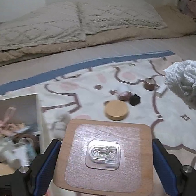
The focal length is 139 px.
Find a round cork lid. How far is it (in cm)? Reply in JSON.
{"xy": [116, 110], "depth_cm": 37.9}
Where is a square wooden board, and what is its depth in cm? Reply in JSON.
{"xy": [106, 131], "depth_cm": 11.3}
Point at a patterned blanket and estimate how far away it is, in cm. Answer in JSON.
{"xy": [185, 131], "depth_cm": 33.3}
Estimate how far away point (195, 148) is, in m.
0.289
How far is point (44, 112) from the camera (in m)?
0.396
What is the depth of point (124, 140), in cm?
10.6
